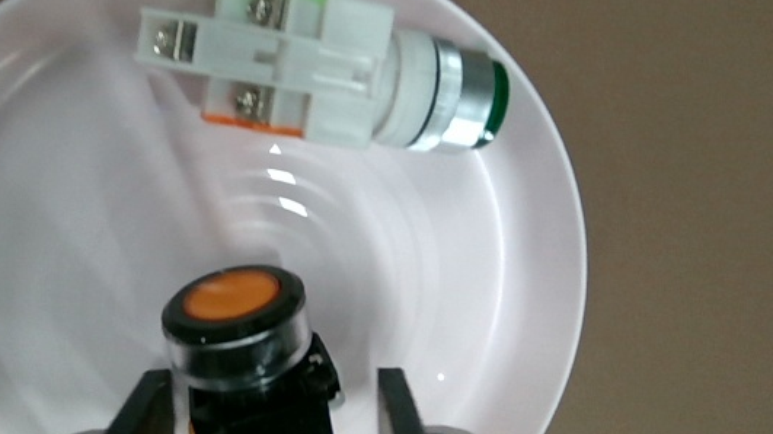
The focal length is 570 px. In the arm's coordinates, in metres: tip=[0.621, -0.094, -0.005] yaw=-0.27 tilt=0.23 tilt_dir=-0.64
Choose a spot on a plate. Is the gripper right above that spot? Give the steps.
Plate: pixel (42, 187)
Where the gripper would land: (273, 393)
Error right in the picture: about -0.056 m
Error up in the picture: about 0.066 m
Picture right, in the arm's axes = (cos(yaw), sin(yaw)) = (cos(-0.27), sin(-0.27)) = (0.964, -0.267)
Picture up, in the arm's axes = (-sin(yaw), cos(yaw)) = (0.267, 0.964)
Move = error right * picture right + error up * picture up = -0.056 * (0.964, -0.267) + 0.066 * (0.267, 0.964) = (-0.036, 0.079) m
Goal = tip + move = (0.621, -0.094) + (-0.036, 0.079) = (0.585, -0.015) m
Length of the move = sqrt((-0.036)^2 + 0.079^2) = 0.087 m
Lined up (within 0.02 m)? 0.087 >= 0.02, so no
